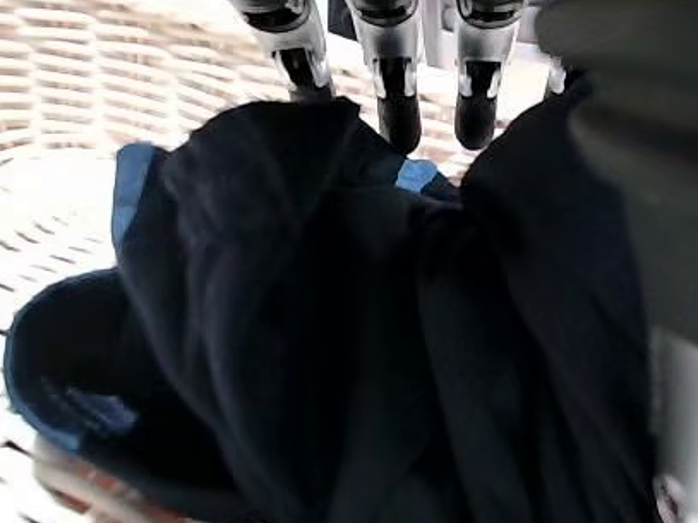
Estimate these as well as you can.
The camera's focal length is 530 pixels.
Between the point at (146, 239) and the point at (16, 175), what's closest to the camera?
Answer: The point at (146, 239).
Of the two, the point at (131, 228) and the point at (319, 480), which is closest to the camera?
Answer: The point at (319, 480).
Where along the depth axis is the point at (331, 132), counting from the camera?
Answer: 11.6 cm.
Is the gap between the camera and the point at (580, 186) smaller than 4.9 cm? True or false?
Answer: False.
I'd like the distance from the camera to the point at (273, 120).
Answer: 11.3 cm.
